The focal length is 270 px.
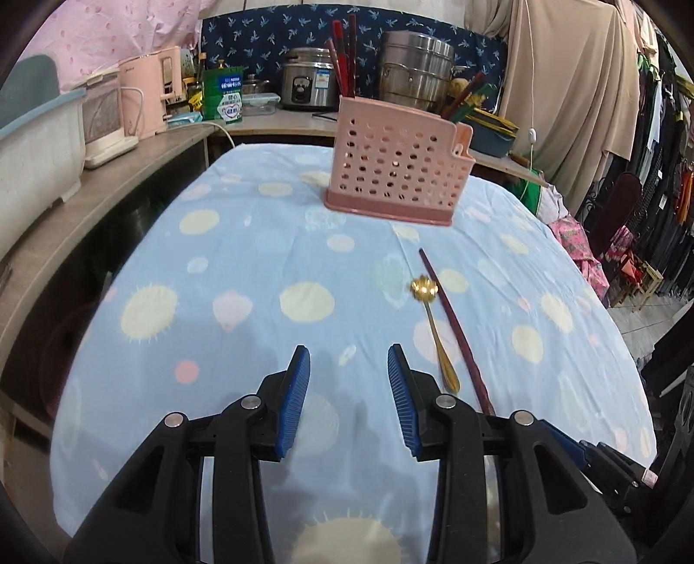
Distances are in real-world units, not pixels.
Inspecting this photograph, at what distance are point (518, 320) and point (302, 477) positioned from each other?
0.817 feet

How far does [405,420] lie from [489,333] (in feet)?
0.599

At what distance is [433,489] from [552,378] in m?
0.165

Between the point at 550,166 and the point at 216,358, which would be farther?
the point at 550,166

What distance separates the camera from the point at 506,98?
0.843m

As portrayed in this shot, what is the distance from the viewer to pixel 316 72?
0.711m

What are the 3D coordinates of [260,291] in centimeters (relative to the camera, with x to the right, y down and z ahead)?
(-7.6, 0.8, 22.4)

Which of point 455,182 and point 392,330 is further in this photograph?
point 455,182

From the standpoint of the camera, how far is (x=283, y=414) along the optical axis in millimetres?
78

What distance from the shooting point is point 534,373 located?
0.638 feet

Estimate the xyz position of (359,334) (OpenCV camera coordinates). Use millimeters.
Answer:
(9, 42, 207)

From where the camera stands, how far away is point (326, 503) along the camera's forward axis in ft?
0.377

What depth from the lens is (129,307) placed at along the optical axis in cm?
18.3

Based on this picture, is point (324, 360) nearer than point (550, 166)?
Yes

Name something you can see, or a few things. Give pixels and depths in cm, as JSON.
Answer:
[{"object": "light blue cloth", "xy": [243, 243], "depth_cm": 26.4}, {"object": "pink perforated plastic holder", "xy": [397, 162], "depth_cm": 29.8}, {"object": "rice cooker", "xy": [306, 82], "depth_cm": 72.9}]

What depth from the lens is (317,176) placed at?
0.405 metres

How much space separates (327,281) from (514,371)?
0.631ft

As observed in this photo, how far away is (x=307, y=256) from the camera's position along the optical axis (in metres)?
0.264
